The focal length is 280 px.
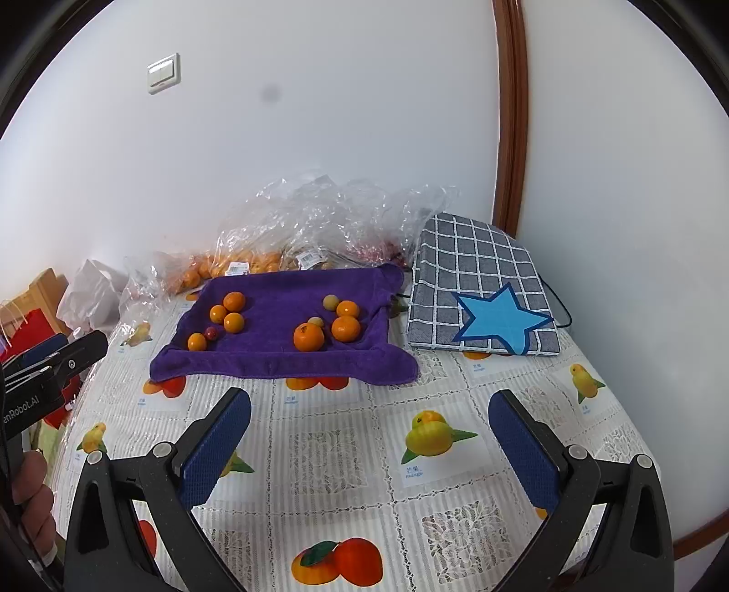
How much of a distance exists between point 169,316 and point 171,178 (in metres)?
0.33

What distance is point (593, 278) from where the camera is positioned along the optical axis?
0.41 meters

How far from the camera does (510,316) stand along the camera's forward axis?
15.62 inches

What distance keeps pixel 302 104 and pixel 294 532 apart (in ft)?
2.29

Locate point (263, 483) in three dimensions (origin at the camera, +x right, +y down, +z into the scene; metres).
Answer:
(-0.111, 0.181, 0.236)

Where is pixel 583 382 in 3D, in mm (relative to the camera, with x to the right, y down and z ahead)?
(309, 105, 308)

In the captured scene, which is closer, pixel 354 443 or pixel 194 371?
pixel 354 443

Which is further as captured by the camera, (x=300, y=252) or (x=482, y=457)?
(x=300, y=252)

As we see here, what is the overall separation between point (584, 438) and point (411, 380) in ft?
0.80

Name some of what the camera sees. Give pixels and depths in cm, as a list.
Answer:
- blue star [483, 301]: 43.1 cm

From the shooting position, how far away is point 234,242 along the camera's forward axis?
0.56m

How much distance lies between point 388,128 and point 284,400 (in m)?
0.56

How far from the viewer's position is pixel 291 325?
1.405 ft

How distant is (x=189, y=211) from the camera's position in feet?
1.80

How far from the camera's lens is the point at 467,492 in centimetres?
22.3

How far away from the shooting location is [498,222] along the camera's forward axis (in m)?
0.67

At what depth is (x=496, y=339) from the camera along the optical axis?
0.36m

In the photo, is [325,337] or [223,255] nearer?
[325,337]
